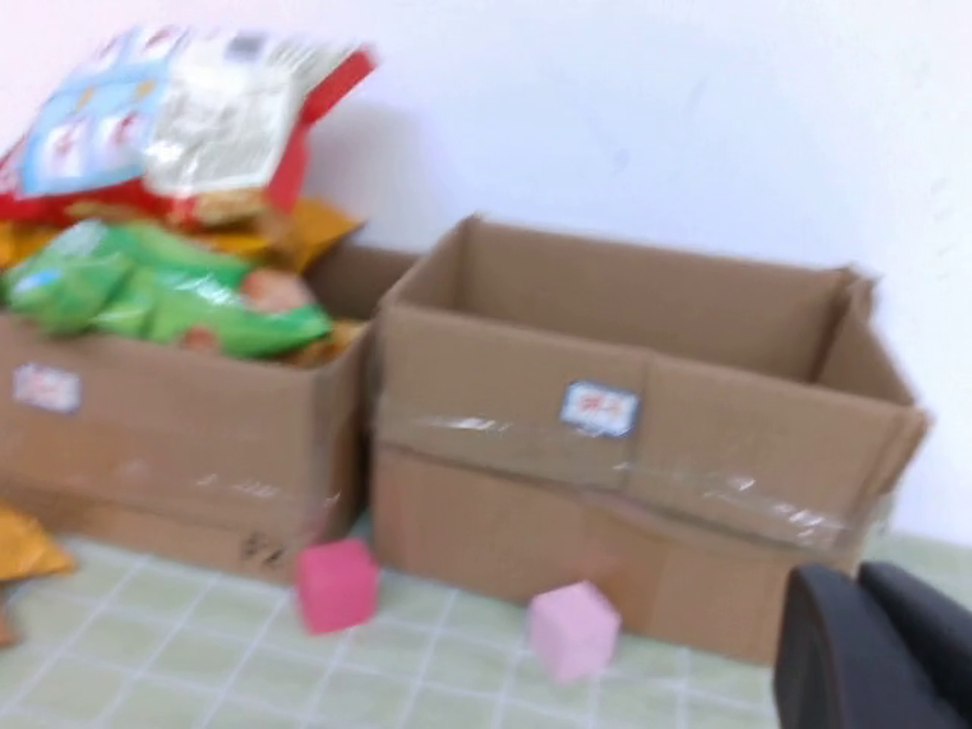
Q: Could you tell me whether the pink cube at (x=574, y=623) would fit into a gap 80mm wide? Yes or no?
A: yes
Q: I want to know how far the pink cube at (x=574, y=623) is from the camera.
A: 0.473m
